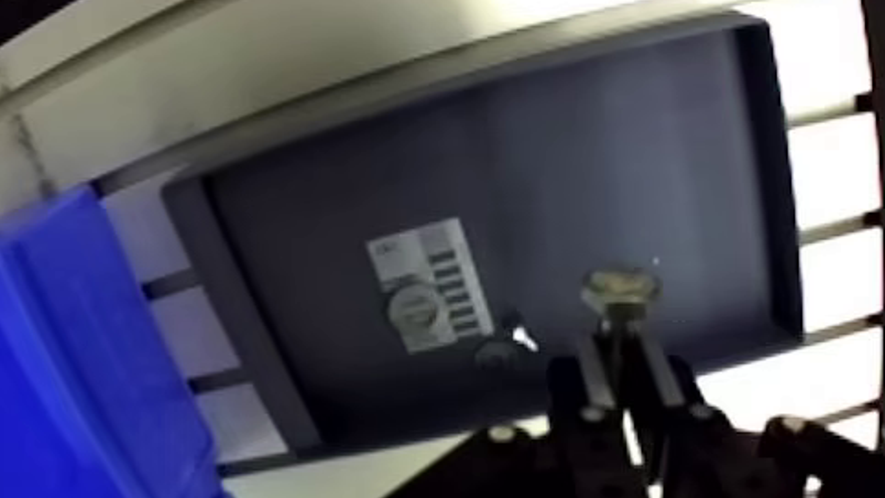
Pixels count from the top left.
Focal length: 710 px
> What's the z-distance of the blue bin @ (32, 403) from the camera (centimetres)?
Roughly 29.5 cm from the viewpoint.
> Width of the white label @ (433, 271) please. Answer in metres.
That'd be about 0.036 m.
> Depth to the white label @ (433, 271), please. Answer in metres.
Close to 0.261 m.
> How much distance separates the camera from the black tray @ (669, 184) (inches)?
The black tray @ (669, 184) sits about 9.6 in away.
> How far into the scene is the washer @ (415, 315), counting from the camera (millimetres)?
That's 270 mm.
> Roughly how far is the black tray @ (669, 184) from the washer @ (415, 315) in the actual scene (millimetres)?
approx 108 mm
